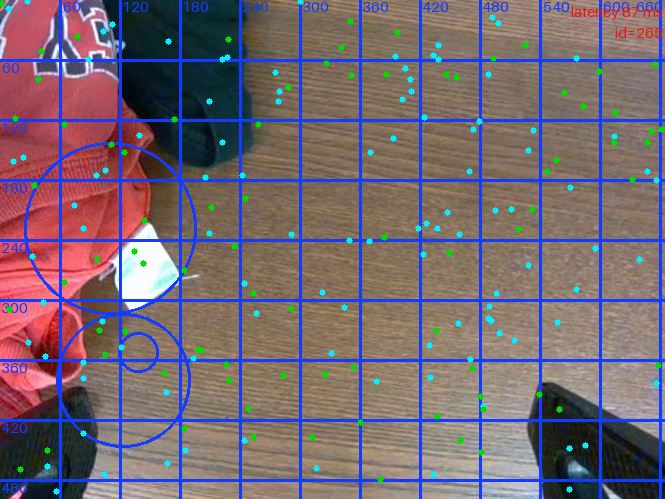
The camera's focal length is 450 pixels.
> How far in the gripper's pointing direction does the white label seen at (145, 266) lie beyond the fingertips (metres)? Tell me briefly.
0.143 m more.
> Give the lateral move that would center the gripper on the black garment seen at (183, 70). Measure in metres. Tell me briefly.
0.069 m to the left, more or less.
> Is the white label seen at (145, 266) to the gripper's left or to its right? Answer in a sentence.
Pretty sure it's left.
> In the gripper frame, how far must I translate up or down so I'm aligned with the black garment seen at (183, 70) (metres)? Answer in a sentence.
Go 0.054 m up.
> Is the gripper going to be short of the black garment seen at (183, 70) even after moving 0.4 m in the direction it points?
No
